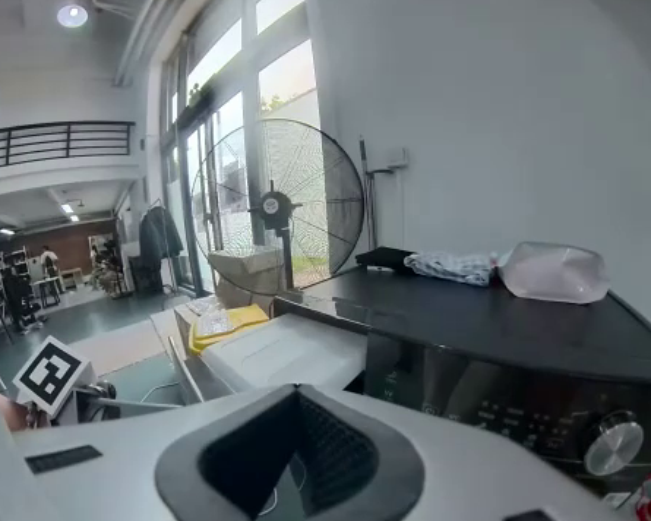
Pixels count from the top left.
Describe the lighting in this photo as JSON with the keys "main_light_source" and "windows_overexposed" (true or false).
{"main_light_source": "daylight through the tall windows", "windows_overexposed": true}

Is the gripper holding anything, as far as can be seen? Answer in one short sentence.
No object can be seen in the gripper's grasp.

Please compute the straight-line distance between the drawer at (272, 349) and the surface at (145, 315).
126.5 inches

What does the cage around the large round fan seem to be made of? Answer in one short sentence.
It seems to be made of thin metal wire.

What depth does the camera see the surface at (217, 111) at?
85.7 inches

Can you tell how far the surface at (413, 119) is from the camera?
33.0 inches

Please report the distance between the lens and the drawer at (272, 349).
11.3 inches

